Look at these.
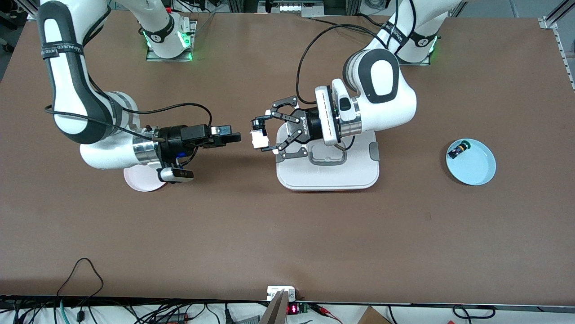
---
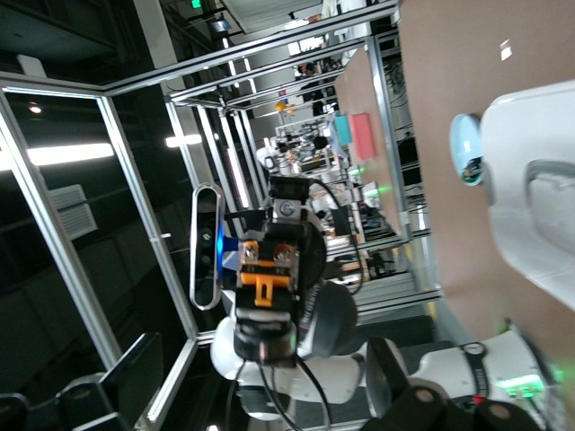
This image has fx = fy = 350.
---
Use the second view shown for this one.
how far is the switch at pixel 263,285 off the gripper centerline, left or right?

Left 0.4 inches

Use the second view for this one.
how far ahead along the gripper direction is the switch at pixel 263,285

4.7 inches

